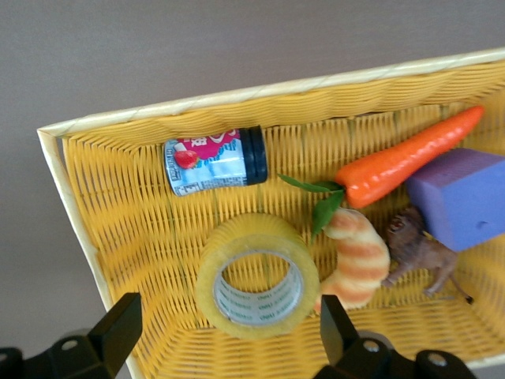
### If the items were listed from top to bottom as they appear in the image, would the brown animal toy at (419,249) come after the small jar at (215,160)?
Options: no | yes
yes

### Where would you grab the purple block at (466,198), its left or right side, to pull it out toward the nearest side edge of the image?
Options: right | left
right

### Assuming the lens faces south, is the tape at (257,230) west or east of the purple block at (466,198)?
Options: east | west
east

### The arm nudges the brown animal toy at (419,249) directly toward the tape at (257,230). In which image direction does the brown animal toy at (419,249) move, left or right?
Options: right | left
left

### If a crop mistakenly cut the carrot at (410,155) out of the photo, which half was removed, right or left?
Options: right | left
right

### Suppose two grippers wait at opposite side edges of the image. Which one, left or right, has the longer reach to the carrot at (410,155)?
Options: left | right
left

